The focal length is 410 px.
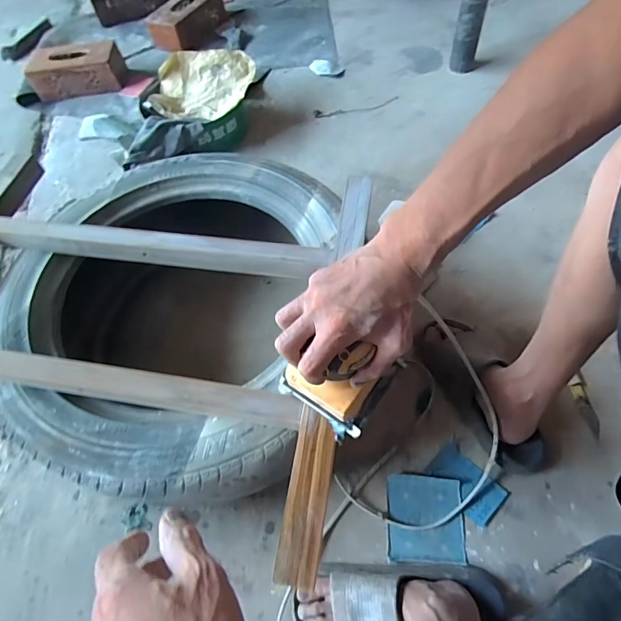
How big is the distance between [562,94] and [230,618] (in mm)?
357

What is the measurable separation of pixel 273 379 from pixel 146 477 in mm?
187

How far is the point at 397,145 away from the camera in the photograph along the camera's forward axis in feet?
3.369

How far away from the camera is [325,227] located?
65.1 centimetres

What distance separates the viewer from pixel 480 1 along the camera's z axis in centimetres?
101.4

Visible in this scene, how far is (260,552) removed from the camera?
0.600 meters

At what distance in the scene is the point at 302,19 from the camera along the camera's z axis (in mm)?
1393

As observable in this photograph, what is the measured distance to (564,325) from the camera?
0.522m

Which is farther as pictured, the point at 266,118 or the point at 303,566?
the point at 266,118

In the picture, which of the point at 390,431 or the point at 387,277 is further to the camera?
the point at 390,431

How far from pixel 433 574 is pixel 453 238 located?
47.6cm

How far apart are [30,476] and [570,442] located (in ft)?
2.875

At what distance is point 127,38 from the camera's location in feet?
4.534

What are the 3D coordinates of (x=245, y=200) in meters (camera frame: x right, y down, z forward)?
(-0.117, -0.196, 0.733)

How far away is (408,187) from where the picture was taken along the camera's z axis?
95.7 centimetres

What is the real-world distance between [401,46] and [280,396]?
1242 millimetres

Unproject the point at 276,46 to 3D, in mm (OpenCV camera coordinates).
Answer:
(-108, -840, 1309)

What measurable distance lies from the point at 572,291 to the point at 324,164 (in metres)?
0.660

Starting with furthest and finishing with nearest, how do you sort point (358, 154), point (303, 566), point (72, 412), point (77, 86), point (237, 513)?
point (77, 86)
point (358, 154)
point (237, 513)
point (72, 412)
point (303, 566)

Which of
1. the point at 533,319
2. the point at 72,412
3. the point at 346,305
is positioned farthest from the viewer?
the point at 533,319

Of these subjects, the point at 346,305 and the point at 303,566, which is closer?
the point at 346,305

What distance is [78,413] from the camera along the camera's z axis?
52.3 centimetres

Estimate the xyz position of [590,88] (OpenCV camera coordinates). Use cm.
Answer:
(17.4, -13.7, 25.4)
